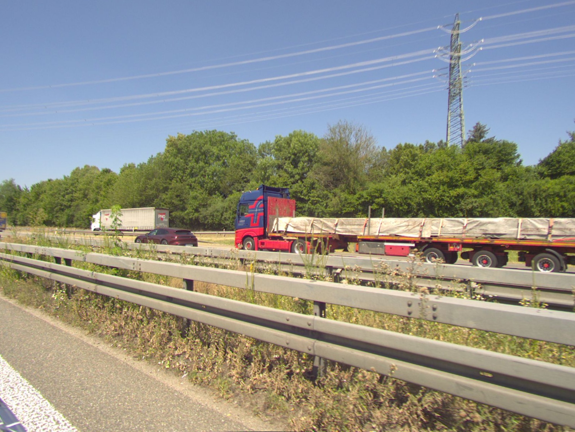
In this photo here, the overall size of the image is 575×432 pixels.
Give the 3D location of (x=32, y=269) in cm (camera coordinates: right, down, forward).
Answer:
(-544, 110, 736)

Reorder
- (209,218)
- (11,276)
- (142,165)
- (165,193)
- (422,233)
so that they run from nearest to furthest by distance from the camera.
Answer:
1. (11,276)
2. (422,233)
3. (209,218)
4. (165,193)
5. (142,165)

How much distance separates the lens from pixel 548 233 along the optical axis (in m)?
12.8

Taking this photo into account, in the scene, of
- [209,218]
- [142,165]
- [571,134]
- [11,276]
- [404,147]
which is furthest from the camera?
[142,165]

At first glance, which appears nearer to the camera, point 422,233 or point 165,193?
point 422,233

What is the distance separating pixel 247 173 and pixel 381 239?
45.9m

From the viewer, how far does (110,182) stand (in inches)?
2994

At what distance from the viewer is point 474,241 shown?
13823mm

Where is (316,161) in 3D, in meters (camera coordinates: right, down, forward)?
(4.09, -7.55, 51.43)

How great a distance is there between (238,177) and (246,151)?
10.3m

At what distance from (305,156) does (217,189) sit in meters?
22.0

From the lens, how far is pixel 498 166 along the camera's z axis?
41812 mm

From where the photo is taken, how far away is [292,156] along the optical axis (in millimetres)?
52899

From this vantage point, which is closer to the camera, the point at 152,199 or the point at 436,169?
the point at 436,169

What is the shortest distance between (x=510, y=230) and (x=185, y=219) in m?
52.9

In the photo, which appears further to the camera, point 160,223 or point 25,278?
point 160,223

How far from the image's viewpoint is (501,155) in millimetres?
41062

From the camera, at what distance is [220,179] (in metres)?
59.5

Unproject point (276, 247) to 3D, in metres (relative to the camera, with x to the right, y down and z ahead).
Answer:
(-0.59, 1.64, 19.55)

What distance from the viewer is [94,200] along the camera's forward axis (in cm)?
7676

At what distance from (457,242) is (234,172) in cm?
5071

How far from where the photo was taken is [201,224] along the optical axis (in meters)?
57.6

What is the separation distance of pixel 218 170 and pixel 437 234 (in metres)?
48.4
